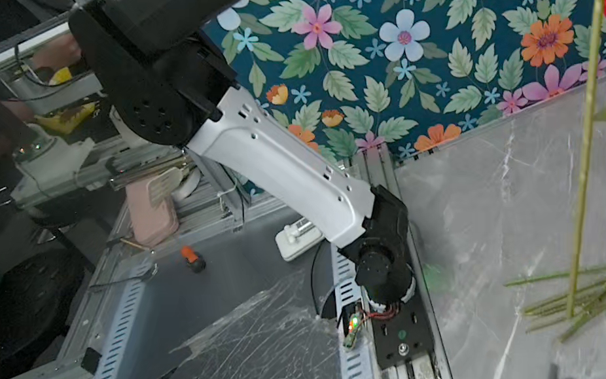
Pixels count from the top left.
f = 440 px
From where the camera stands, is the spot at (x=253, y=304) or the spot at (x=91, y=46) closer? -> the spot at (x=91, y=46)
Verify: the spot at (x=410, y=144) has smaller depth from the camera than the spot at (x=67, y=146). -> yep
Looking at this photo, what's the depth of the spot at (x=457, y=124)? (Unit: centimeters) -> roughly 82.8 cm
